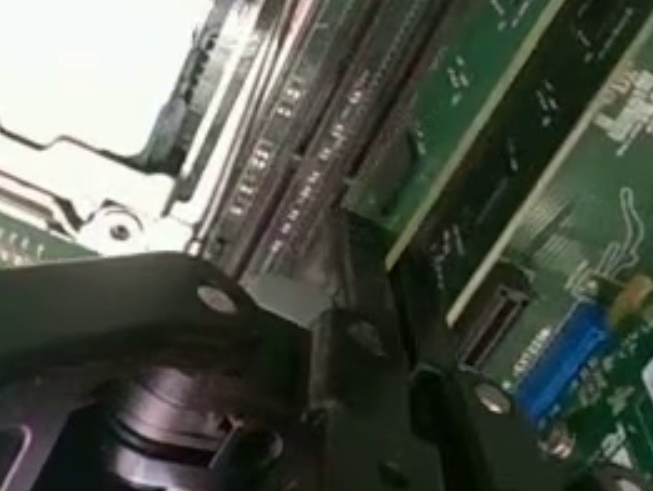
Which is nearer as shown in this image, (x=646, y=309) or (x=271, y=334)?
(x=271, y=334)

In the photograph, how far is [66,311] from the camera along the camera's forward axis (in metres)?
0.101

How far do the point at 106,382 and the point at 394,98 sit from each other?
8.8 cm

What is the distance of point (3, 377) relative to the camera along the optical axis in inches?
3.49

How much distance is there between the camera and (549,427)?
7.71 inches

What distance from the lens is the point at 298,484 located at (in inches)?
3.79

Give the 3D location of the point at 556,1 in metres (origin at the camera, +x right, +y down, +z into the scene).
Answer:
(0.034, -0.036, 0.152)

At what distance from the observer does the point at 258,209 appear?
19.0cm

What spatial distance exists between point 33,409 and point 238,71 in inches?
3.64

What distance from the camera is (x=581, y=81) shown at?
0.499ft

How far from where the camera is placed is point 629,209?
0.190 metres

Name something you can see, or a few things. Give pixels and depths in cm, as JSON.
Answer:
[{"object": "processor socket", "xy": [61, 8], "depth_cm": 16.7}]

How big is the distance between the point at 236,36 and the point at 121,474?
0.088 m

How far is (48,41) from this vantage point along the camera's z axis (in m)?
0.170

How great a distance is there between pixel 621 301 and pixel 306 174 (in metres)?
0.065

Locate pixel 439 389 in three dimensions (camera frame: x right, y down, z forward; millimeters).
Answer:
(15, 19, 131)

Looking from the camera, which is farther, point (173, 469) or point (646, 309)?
point (646, 309)
